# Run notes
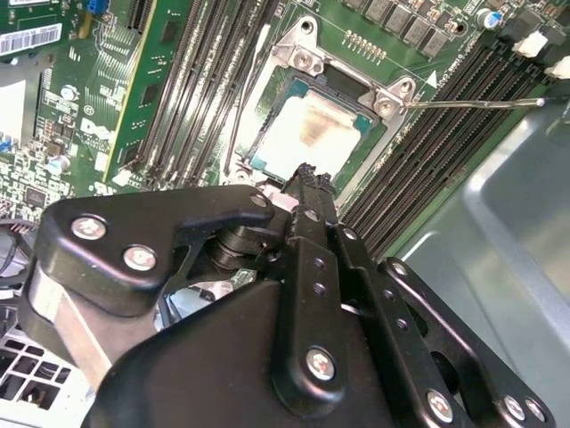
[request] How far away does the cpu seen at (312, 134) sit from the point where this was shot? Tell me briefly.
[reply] Depth: 18.0 centimetres.
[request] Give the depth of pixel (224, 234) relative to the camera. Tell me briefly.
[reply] Looks like 10.6 centimetres.
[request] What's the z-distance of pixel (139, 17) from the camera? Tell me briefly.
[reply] 15.3 centimetres from the camera.
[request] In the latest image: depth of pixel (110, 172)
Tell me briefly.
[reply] Around 17.0 centimetres.
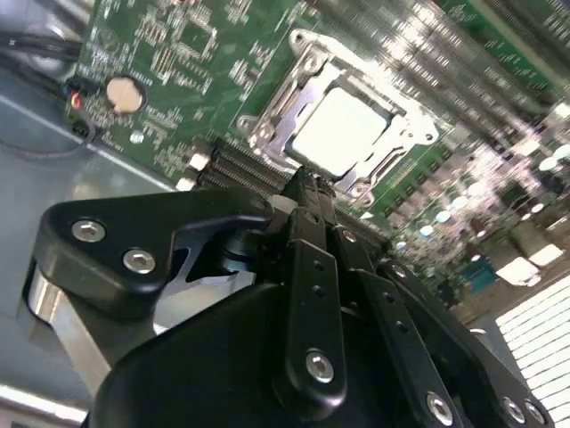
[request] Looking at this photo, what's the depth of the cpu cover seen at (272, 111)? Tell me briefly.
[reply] 20.0 centimetres or so.
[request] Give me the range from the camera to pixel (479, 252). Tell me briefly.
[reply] The depth is 24.8 centimetres.
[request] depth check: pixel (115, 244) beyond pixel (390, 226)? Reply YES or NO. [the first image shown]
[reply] NO.
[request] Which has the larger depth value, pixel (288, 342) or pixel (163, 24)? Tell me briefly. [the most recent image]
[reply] Probably pixel (163, 24).
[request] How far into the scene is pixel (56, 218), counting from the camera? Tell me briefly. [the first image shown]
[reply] Around 6.6 centimetres.
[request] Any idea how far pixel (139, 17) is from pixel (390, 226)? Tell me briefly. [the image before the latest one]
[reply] Around 17.3 centimetres, point to point.
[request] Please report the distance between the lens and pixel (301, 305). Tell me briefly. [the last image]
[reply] Roughly 7.5 centimetres.
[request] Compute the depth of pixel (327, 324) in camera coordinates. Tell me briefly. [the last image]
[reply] Looks like 7.3 centimetres.
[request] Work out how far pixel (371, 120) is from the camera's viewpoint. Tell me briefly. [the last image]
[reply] The camera is 19.8 centimetres from pixel (371, 120).
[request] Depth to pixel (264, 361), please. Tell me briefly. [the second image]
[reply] Roughly 6.6 centimetres.
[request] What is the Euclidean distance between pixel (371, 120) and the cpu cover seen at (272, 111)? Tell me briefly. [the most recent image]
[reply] They're about 5.6 centimetres apart.
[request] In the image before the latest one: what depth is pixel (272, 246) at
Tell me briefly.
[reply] Close to 11.1 centimetres.
